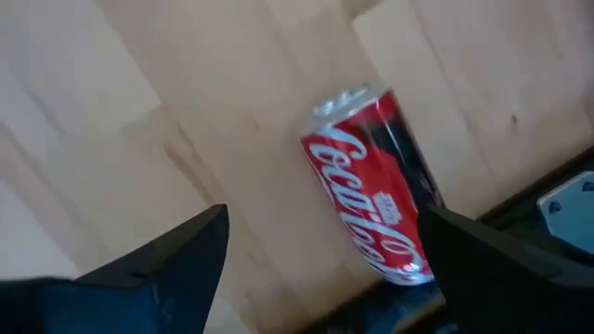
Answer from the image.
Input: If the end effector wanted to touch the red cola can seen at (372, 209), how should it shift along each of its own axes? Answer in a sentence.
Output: You'd move 3.4 cm right, 3.0 cm down and 6.4 cm forward.
